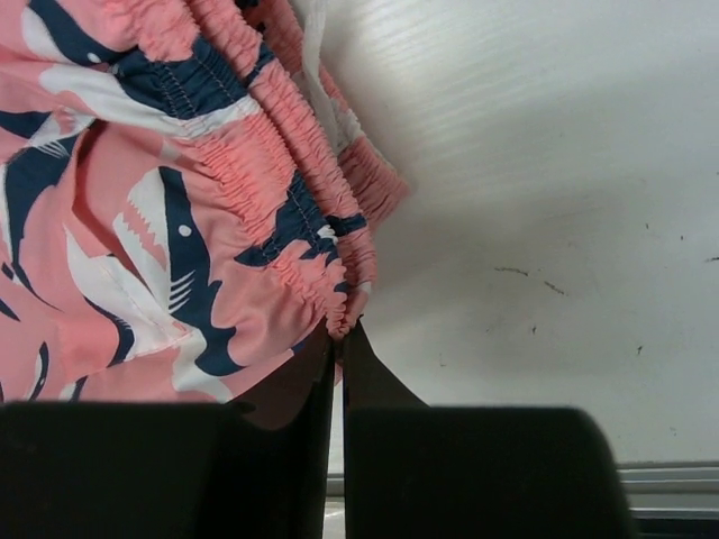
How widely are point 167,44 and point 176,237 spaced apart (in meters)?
0.063

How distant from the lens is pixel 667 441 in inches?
9.49

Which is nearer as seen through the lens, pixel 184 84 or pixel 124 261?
pixel 184 84

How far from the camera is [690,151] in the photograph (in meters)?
0.167

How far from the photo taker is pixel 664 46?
153 millimetres

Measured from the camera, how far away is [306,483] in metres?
0.057

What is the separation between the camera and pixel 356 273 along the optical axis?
0.148 metres

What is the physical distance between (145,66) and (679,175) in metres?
0.199

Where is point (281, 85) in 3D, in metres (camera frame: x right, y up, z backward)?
(-0.024, 0.058, -0.134)

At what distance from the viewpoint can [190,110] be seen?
13.7cm

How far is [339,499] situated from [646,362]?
0.216 m

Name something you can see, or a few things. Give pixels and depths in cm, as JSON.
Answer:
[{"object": "gathered elastic waistband", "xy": [303, 202], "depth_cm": 13.9}]

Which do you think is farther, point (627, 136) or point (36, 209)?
point (36, 209)

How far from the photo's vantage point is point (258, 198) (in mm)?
143

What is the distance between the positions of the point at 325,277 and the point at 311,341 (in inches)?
1.17

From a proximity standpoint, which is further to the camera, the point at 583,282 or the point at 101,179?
the point at 583,282

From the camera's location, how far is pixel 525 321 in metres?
0.222

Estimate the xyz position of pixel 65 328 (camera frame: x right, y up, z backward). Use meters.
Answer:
(-0.146, -0.026, -0.216)
